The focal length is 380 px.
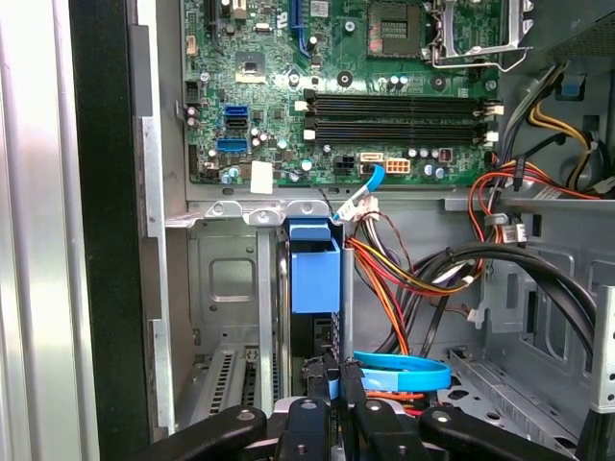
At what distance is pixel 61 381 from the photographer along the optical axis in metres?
0.317

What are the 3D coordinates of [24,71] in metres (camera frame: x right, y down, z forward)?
(-0.219, -0.127, 0.291)

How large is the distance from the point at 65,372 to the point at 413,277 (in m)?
0.295

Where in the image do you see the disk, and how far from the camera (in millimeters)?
(314, 279), 164 millimeters

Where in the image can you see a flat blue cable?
(404, 369)

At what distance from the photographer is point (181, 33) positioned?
284 mm

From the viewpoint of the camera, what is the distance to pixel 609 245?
0.208m

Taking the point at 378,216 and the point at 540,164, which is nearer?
the point at 378,216

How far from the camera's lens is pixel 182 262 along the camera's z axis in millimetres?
291

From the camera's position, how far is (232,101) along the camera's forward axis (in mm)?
290

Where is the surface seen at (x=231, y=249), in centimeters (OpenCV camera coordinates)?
(-6.3, 1.2, 31.6)

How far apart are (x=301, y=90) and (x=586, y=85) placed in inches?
9.79

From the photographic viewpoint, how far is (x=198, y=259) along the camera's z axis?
313 millimetres

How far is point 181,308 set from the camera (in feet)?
0.912

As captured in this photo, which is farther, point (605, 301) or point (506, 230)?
point (506, 230)

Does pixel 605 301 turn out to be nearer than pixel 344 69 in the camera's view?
Yes

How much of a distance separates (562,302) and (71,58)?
0.880 feet

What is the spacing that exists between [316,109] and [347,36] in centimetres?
6.4

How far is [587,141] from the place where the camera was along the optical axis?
263mm
